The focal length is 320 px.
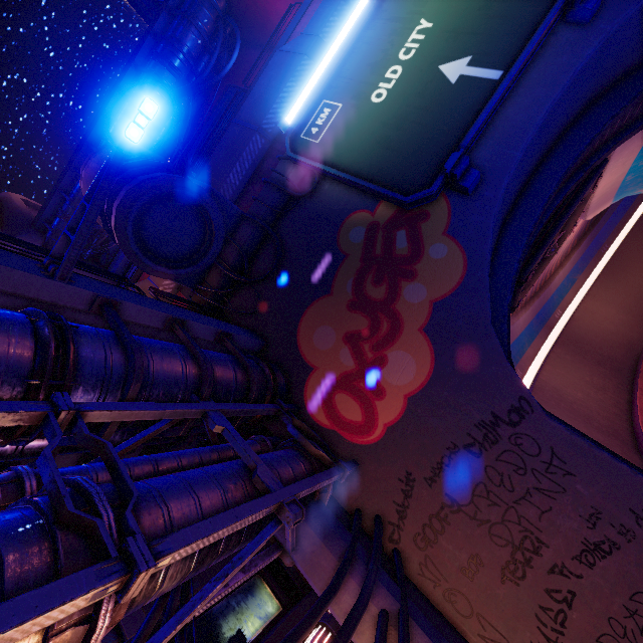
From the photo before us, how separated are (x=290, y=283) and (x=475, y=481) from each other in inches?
280

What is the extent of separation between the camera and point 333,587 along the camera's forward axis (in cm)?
511

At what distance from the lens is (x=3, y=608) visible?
2156 millimetres

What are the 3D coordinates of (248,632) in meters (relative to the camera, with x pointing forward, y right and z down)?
(7.91, -1.79, 7.65)

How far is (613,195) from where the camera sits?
18672mm

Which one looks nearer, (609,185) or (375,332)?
(375,332)

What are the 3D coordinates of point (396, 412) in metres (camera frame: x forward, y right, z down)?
(7.90, 1.84, 2.23)

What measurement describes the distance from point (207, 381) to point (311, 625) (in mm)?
4077

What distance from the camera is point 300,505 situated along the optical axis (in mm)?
5094

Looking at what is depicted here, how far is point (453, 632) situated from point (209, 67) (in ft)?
120

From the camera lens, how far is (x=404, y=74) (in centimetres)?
934

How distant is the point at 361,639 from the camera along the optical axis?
566 centimetres

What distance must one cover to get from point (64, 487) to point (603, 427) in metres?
27.7

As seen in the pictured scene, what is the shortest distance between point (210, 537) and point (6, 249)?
18.8 feet

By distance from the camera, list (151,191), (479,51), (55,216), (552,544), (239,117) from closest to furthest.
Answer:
(552,544)
(151,191)
(479,51)
(239,117)
(55,216)

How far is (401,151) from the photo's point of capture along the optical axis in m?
8.80

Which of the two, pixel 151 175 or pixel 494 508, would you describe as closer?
pixel 494 508

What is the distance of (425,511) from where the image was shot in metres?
7.14

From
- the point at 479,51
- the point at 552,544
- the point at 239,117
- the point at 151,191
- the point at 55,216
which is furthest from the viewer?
the point at 55,216

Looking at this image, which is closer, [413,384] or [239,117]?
[413,384]

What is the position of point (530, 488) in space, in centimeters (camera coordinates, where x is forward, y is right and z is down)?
(643, 419, 335)

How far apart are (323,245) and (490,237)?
4628 mm

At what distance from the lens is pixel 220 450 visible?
6883 mm
